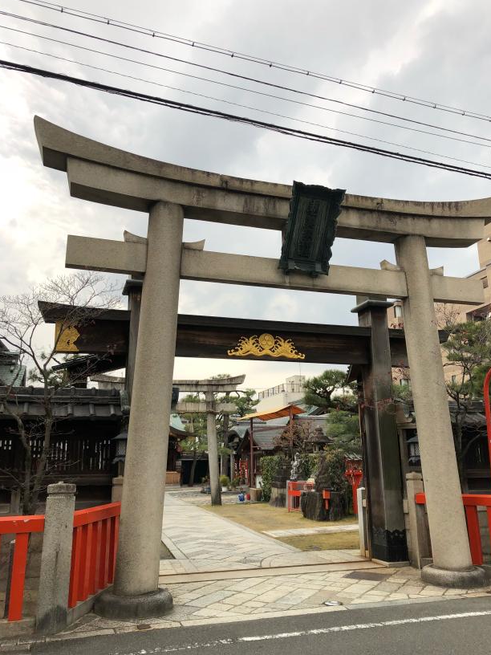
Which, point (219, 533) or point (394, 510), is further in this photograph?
point (219, 533)

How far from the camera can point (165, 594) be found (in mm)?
5671

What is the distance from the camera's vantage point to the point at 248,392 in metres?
36.8

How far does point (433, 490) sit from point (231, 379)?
14797mm

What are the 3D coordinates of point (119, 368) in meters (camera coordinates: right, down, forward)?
(-2.50, 0.81, 9.43)

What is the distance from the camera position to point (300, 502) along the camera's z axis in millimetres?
17208

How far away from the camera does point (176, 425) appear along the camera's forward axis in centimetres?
3564

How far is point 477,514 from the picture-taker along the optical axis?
23.8 ft

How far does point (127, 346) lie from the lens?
28.3 ft

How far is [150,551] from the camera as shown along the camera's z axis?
18.8 feet

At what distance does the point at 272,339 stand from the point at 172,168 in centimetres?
343

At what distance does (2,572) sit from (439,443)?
5998mm

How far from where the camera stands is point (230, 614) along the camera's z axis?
5531 mm

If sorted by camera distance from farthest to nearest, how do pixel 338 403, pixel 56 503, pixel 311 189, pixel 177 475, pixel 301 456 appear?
pixel 177 475
pixel 301 456
pixel 338 403
pixel 311 189
pixel 56 503

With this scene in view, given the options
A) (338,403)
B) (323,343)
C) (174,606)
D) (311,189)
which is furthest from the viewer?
(338,403)

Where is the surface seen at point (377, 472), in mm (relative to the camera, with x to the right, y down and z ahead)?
(2392, 2624, 8540)

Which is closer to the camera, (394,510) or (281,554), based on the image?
(394,510)

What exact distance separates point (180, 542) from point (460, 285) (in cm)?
874

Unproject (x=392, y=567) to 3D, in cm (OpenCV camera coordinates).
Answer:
(246, 401, 788)

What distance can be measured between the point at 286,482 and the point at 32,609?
15.3m

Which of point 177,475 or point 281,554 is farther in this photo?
point 177,475

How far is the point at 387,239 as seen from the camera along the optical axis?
27.4 feet

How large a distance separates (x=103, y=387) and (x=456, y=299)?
12.9 meters
